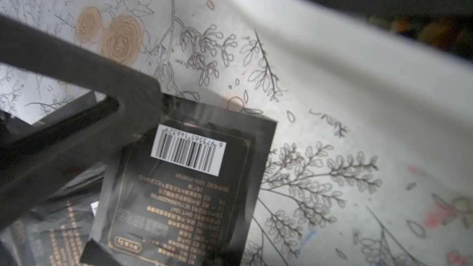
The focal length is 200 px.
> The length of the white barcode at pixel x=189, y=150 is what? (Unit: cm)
4 centimeters
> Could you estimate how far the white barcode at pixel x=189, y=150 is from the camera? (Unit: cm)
10 centimeters
